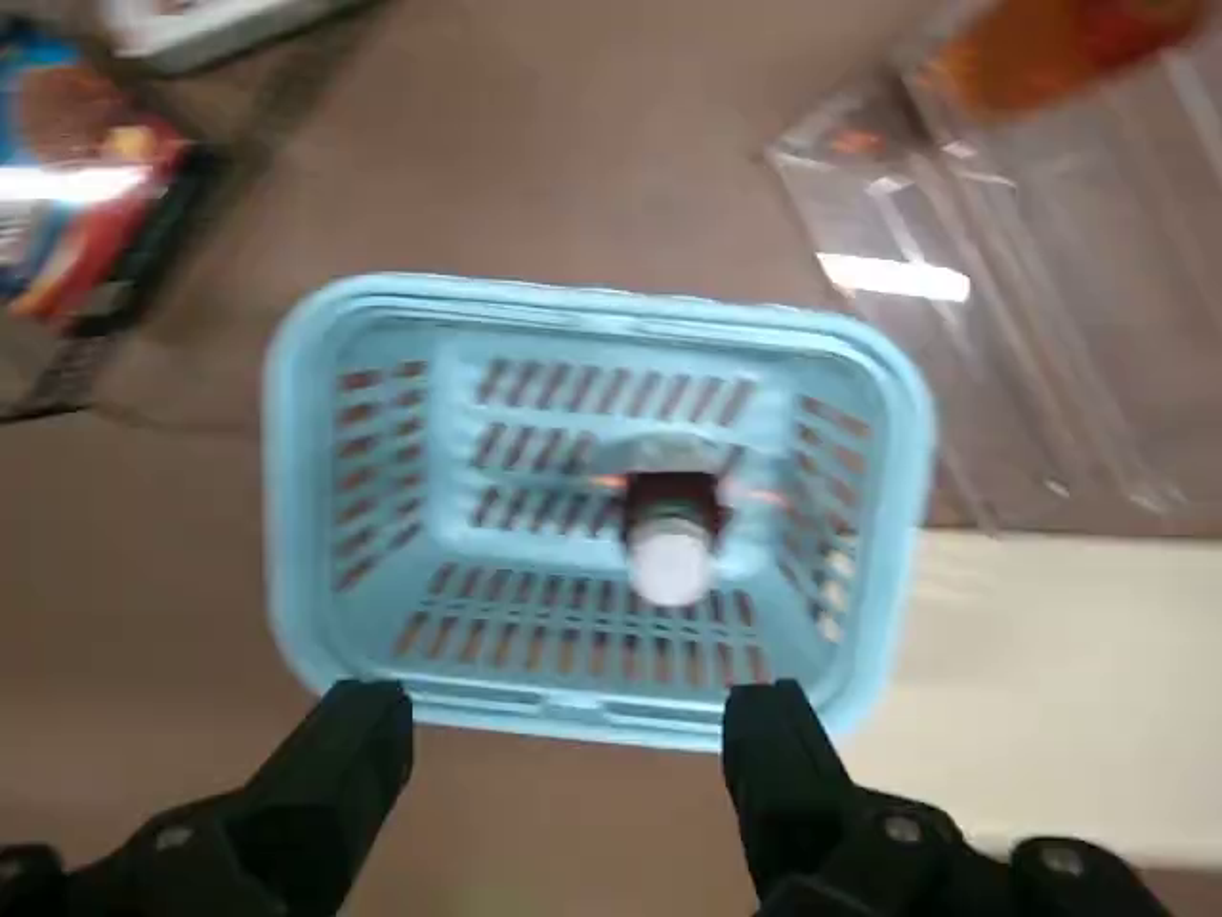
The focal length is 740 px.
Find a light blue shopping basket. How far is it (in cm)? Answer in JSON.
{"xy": [306, 476], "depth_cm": 37.5}
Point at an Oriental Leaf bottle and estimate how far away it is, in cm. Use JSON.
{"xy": [667, 541], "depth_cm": 34.5}
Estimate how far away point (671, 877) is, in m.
0.620
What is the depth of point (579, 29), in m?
0.482
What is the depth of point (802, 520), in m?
0.487
